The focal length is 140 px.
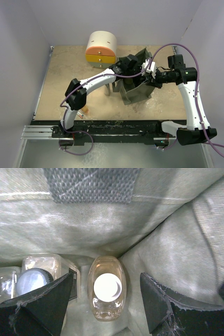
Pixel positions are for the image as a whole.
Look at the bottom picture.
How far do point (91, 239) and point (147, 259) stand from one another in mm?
59

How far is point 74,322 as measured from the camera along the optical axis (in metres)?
0.294

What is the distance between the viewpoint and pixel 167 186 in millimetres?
73

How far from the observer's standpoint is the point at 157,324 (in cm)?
9.4

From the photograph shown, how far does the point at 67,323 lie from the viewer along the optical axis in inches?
11.48

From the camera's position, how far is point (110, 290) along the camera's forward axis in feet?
0.485

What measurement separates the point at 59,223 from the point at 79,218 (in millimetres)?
19

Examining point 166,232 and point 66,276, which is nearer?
point 166,232

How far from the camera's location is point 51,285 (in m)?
0.107

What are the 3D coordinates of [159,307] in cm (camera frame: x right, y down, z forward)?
(3.0, 3.6, 8.9)

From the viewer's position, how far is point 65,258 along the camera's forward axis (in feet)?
0.642

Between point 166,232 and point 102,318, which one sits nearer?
point 166,232

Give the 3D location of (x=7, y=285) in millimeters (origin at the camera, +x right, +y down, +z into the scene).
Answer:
(-122, 37, 155)

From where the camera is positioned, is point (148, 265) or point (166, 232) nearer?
point (166, 232)

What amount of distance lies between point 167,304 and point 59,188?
0.090 m

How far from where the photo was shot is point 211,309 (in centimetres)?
4.4
